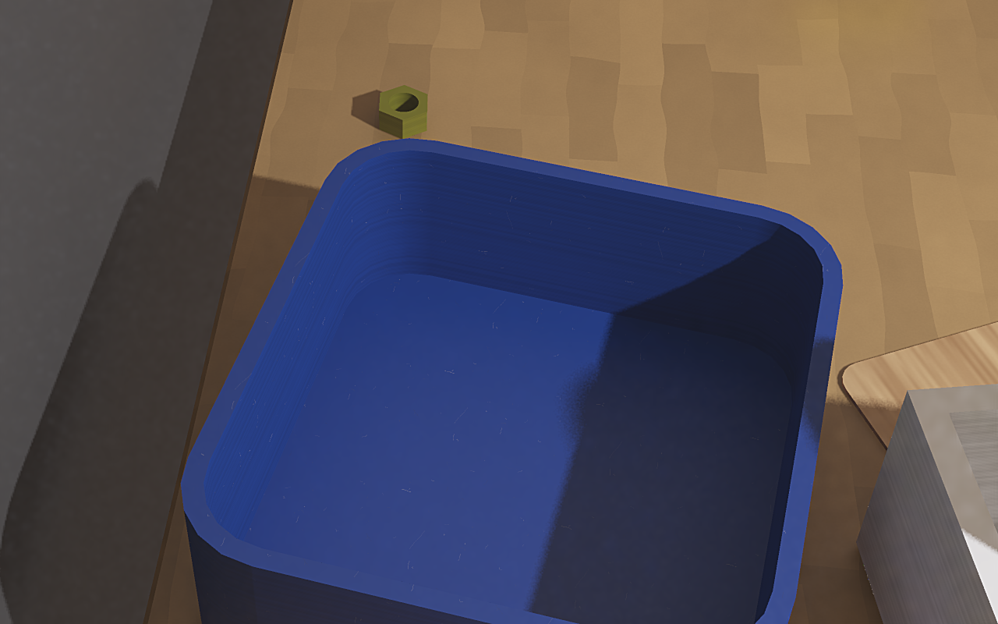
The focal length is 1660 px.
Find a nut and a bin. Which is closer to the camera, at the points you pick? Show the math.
Nut: pixel (403, 111), depth ~ 67.8 cm
Bin: pixel (518, 404), depth ~ 56.9 cm
Compare the depths: 56.9 < 67.8
Closer to the camera: bin
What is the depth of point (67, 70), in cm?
54.5
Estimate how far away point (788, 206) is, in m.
0.649
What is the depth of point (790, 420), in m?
0.554
